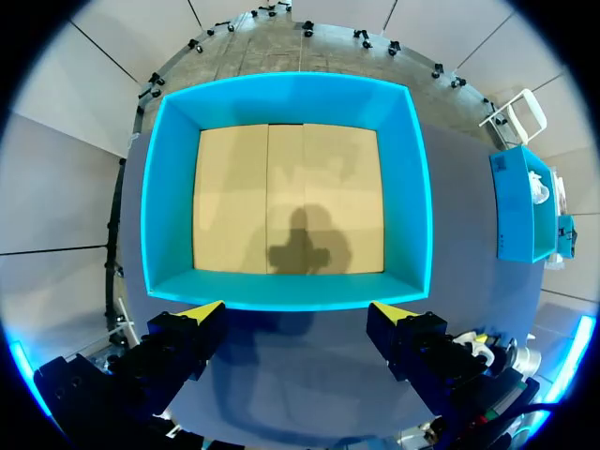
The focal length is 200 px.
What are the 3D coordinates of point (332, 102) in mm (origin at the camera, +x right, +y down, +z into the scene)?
(54, -203, 267)

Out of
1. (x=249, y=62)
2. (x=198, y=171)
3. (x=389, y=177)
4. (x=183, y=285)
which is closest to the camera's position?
(x=183, y=285)

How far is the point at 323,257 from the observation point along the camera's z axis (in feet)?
1.12

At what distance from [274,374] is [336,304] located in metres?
0.28

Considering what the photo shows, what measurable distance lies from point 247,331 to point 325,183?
316mm

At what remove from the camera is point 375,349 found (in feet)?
1.13

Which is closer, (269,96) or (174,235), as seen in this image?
(269,96)

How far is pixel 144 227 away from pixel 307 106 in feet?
1.00

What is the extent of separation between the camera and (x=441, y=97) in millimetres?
1139

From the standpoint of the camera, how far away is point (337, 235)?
1.117 ft

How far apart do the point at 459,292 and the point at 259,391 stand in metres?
0.53

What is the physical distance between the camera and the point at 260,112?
0.976ft

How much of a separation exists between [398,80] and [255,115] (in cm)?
161.6

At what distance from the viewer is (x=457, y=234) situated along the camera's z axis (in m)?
0.35

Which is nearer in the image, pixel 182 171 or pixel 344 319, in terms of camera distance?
pixel 182 171

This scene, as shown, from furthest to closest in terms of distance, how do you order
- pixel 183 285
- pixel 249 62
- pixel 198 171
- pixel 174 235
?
1. pixel 249 62
2. pixel 198 171
3. pixel 174 235
4. pixel 183 285

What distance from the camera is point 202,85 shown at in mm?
207

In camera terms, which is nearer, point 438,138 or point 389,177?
point 389,177

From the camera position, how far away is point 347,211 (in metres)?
0.34

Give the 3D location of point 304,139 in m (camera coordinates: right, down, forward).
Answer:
(0.011, -0.167, 0.339)

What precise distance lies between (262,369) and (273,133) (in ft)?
1.58

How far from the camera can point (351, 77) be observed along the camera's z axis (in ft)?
0.67

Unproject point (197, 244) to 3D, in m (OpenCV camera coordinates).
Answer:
(-0.190, 0.027, 0.340)
